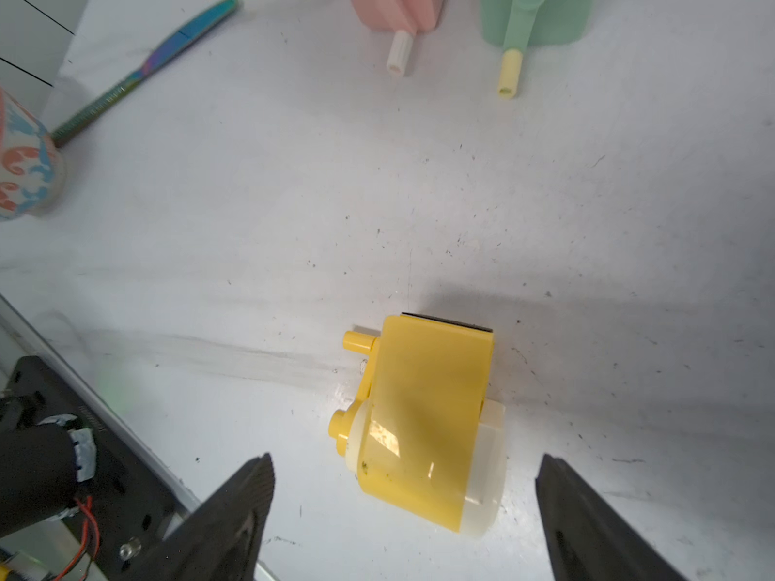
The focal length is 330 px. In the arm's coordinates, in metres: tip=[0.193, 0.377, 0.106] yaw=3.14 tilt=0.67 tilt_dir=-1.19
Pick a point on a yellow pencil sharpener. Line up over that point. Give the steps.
Yellow pencil sharpener: at (417, 432)
Where the gripper would land: (438, 435)
Offset right in the picture ≈ -0.009 m
Offset up in the picture ≈ 0.001 m
Picture right, in the arm's axes = (cos(yaw), sin(yaw)) = (cos(3.14), sin(3.14)) = (-1.000, 0.002)
Picture up, in the arm's axes = (-sin(yaw), cos(yaw)) = (-0.002, -1.000)
Move = offset right × picture right + offset up × picture up = -0.009 × (-1.000, 0.002) + 0.001 × (-0.002, -1.000) = (0.009, -0.001) m
New position = tip + move = (0.193, 0.377) + (0.009, -0.001) = (0.202, 0.376) m
Distance to move = √(0.009² + (-0.001)²) = 0.009 m
Lined up before moving (within 0.02 m)? 0.009 < 0.02, so yes
